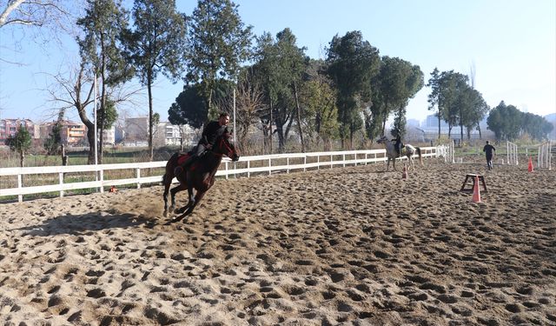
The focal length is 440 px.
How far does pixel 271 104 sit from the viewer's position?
44719 millimetres

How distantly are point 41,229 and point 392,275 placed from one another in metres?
6.58

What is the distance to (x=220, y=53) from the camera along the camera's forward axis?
29078mm

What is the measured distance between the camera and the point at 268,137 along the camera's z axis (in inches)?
1292

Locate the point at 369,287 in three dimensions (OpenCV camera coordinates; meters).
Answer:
(1.09, 1.48, 5.25)

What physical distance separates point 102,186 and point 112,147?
66490mm

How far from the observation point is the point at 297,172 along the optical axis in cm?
2402

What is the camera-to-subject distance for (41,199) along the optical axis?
12.9 m

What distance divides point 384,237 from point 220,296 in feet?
12.5

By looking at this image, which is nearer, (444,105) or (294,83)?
(294,83)

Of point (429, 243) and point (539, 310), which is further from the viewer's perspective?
point (429, 243)

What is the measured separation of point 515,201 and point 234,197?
7792 millimetres

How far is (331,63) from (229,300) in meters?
43.1

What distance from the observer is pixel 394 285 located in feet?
17.6

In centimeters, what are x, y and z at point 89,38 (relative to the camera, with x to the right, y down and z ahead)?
(-1060, -700, 2489)

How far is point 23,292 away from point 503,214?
30.6 ft

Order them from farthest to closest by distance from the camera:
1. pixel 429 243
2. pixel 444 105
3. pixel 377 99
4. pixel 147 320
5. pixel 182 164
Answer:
pixel 444 105, pixel 377 99, pixel 182 164, pixel 429 243, pixel 147 320

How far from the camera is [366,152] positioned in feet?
104

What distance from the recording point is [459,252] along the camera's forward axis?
22.5ft

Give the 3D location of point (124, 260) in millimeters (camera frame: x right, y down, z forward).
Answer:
(-2269, 1440, 6535)

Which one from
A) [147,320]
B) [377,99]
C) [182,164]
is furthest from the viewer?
[377,99]

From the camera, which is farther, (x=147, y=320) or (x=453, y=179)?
(x=453, y=179)

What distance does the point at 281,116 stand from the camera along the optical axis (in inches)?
2080
